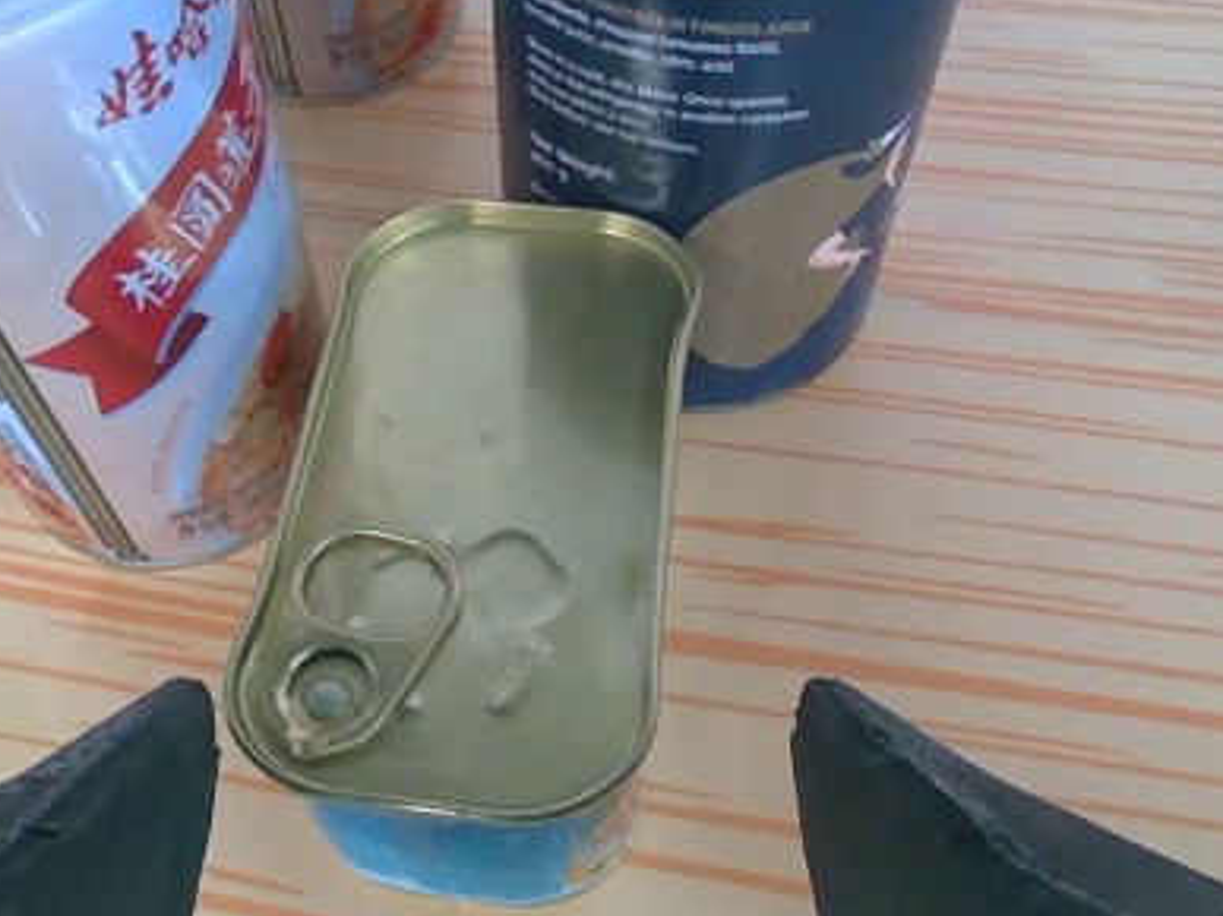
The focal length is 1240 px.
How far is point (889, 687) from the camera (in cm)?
20.4
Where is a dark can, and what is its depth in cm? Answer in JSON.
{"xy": [744, 61], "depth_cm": 16.7}
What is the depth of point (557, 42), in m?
0.176
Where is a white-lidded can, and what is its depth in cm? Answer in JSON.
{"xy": [1, 156], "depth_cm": 13.9}
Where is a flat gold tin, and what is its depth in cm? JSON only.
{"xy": [475, 529], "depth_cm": 16.8}
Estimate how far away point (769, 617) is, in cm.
21.2
